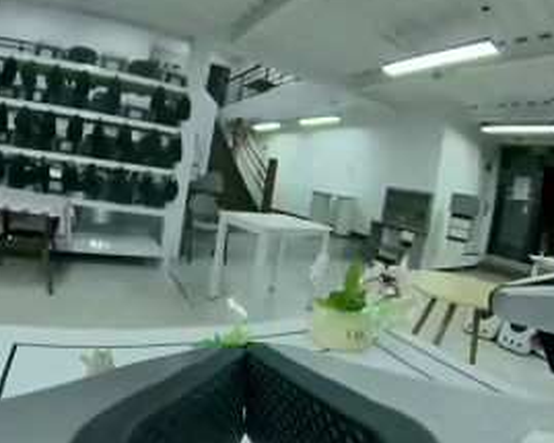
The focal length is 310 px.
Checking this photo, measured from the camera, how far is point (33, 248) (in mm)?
2089

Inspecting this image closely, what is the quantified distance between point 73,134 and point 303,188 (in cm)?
462.9

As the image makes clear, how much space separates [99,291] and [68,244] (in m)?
0.728

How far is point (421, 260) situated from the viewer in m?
4.806

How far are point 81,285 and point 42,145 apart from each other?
4.408 feet

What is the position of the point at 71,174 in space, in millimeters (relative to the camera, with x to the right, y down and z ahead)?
(-1887, -409, 2473)

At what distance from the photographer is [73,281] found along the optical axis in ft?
7.633

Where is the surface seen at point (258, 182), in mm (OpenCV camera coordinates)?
(-340, -722, 5712)

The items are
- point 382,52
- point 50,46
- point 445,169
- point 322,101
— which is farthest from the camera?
point 322,101

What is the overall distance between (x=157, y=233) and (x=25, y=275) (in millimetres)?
1655

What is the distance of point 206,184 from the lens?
401.4cm

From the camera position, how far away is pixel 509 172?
18.240 ft

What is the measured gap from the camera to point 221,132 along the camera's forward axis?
17.981ft

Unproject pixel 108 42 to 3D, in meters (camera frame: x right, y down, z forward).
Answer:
(-3.696, -3.940, 5.585)

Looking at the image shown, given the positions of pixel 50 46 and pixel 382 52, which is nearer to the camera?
pixel 50 46

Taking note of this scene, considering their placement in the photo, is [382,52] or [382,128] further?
[382,128]

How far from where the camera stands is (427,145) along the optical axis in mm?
4756

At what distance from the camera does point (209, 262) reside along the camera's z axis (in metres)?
3.711

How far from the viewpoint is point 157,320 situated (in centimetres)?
212.6

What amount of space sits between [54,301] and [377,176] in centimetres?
508.2

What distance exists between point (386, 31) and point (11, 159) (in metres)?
3.970

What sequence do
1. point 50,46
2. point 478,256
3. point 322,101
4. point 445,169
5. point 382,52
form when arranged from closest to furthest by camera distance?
point 50,46 < point 382,52 < point 445,169 < point 322,101 < point 478,256
